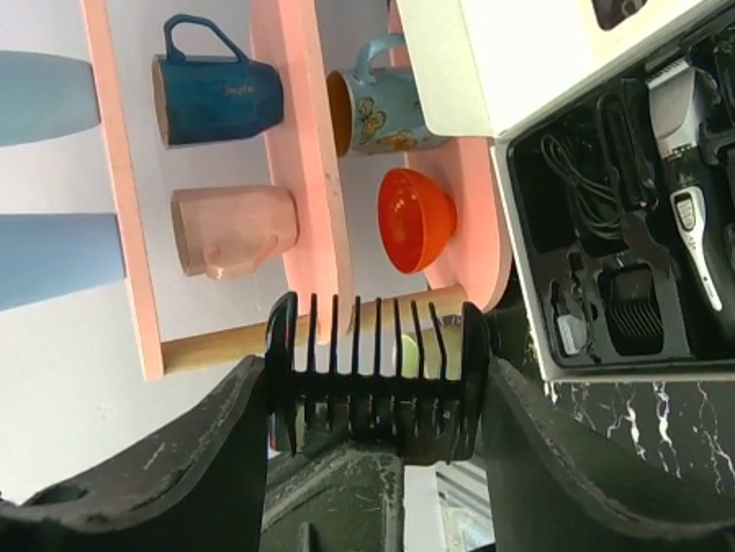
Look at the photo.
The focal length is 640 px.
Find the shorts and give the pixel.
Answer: No shorts visible
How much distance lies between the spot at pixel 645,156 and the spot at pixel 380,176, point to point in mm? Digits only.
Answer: 474
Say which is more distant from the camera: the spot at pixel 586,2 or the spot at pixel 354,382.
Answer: spot at pixel 586,2
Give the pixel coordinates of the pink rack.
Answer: 293,79
